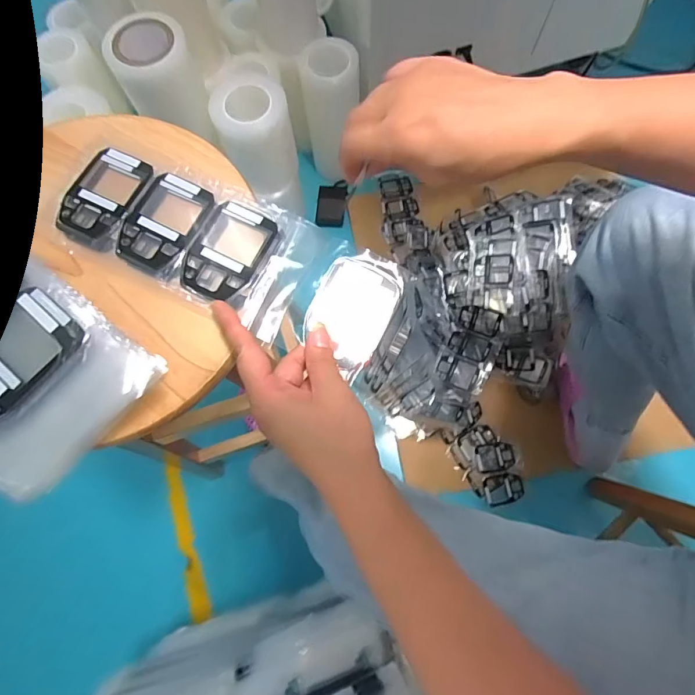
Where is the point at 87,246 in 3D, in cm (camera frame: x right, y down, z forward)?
(-20.8, -8.1, 33.0)

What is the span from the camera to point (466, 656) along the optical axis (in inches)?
8.67

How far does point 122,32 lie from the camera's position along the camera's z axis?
655 millimetres

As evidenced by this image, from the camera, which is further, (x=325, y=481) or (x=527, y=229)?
(x=527, y=229)

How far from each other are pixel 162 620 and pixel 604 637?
4.165ft

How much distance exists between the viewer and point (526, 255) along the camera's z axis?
2.505 ft

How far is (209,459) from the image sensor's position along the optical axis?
0.692 meters

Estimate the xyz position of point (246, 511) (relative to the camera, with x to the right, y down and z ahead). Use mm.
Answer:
(-197, 319, 803)

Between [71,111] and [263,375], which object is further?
[71,111]

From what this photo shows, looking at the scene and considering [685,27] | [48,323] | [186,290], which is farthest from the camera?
[685,27]

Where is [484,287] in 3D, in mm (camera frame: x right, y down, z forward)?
(267, -117, 802)

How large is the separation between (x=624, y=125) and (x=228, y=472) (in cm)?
81.7

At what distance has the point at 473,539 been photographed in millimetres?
368

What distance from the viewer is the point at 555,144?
253mm

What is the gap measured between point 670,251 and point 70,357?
580 millimetres

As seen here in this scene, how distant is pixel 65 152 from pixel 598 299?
0.609 meters

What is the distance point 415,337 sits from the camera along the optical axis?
32.91 inches

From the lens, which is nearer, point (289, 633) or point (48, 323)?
point (48, 323)

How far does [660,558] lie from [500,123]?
1.220 ft

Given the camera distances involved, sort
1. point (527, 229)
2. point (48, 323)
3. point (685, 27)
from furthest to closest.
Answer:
point (685, 27) → point (527, 229) → point (48, 323)

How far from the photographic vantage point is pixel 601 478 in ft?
2.657

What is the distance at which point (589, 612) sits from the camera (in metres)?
0.318

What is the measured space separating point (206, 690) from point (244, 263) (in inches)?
16.60
